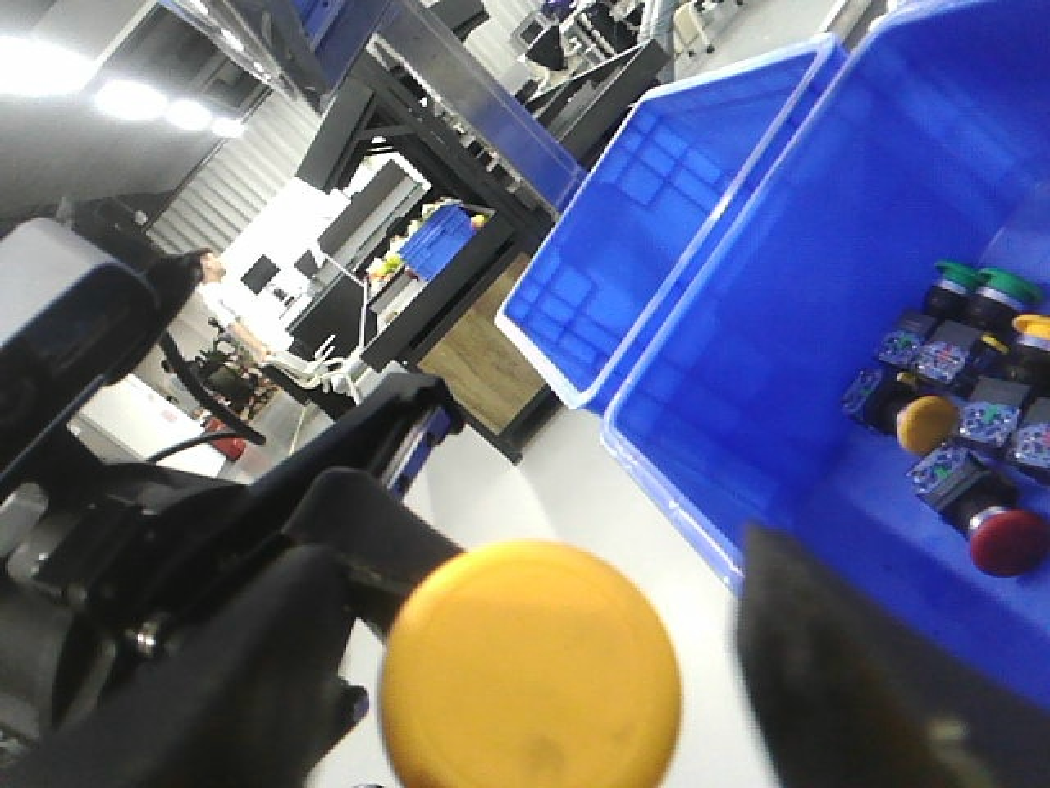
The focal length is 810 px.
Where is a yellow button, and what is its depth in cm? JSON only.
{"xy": [530, 668], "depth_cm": 10.2}
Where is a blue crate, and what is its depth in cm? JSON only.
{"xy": [698, 143], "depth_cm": 93.0}
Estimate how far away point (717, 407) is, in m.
0.550
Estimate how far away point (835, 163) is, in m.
0.527
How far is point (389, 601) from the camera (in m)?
0.153
